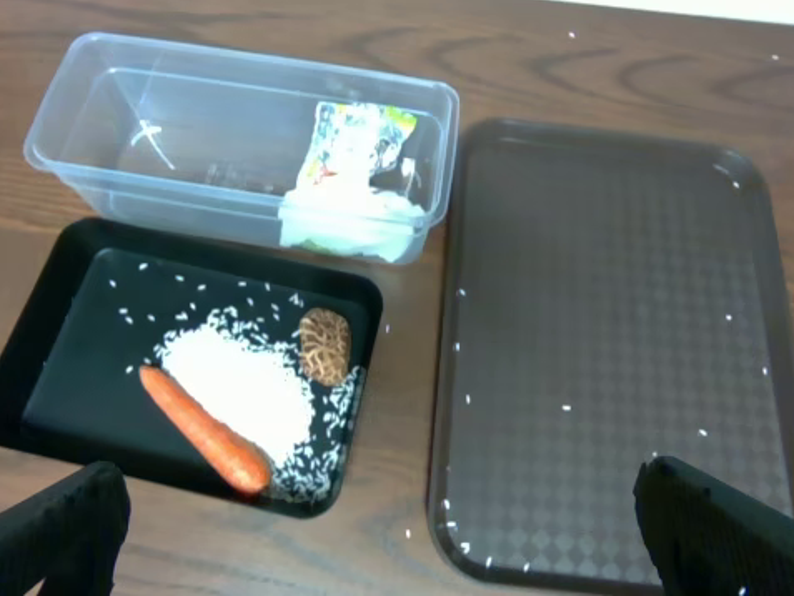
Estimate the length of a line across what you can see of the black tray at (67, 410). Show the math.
Physical size: about 18.9 cm
Opposite edges: (150, 478), (208, 242)
Apparent size = sqrt((208 - 150)^2 + (478 - 242)^2) = 243 px
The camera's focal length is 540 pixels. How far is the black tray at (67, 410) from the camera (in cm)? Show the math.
Distance = focal length * physical size / apparent size = 540 * 18.9 / 243 = 42.0 cm
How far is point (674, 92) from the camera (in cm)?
56.9
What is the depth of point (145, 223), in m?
0.47
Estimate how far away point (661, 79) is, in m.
0.57
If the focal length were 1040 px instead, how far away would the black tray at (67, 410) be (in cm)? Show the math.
Distance = focal length * physical size / apparent size = 1040 * 18.9 / 243 = 80.9 cm
